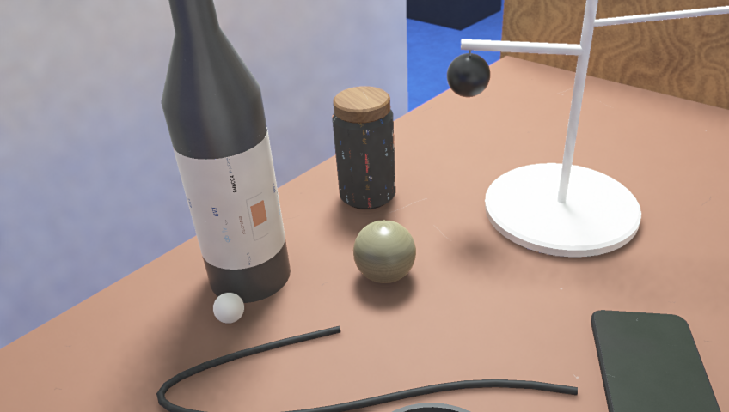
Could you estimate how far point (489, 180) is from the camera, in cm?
69.4cm
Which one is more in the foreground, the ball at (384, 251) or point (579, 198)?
The ball at (384, 251)
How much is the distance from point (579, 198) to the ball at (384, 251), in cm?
23.2cm
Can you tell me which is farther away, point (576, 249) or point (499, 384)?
Point (576, 249)
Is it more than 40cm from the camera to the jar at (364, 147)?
Yes
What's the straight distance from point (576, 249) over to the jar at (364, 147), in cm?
22.2cm
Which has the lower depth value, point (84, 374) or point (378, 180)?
Point (84, 374)
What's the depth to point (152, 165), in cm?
83.3cm
